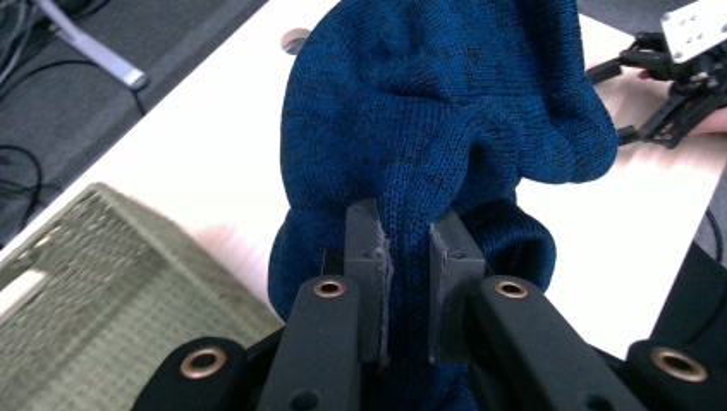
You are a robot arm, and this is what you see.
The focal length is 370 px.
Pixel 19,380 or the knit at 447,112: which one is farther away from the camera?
pixel 19,380
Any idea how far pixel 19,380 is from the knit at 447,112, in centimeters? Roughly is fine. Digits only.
48
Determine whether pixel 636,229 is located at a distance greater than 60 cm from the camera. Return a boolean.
false
